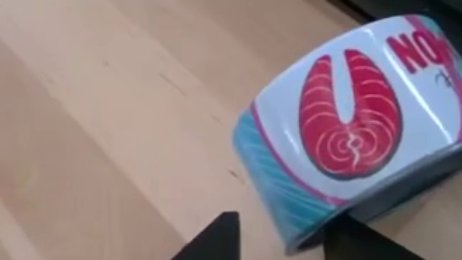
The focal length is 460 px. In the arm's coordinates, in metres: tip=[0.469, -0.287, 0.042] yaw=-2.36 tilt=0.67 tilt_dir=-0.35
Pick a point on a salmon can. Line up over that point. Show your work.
Salmon can: at (375, 128)
Spot straight below the gripper: (290, 236)
Gap right in the picture ≈ 0.021 m
Gap up in the picture ≈ 0.018 m
Picture right, in the arm's axes = (cos(yaw), sin(yaw)) = (cos(-2.36), sin(-2.36)) = (-0.710, -0.704)
Picture up, in the arm's axes = (-sin(yaw), cos(yaw)) = (0.704, -0.710)
Move = gap right × picture right + gap up × picture up = 0.021 × (-0.710, -0.704) + 0.018 × (0.704, -0.710) = (-0.002, -0.028) m
Goal = tip + move = (0.469, -0.287) + (-0.002, -0.028) = (0.467, -0.315) m
Distance to move = √((-0.002)² + (-0.028)²) = 0.028 m
Lined up already (within 0.02 m)? 0.028 ≥ 0.02, so no
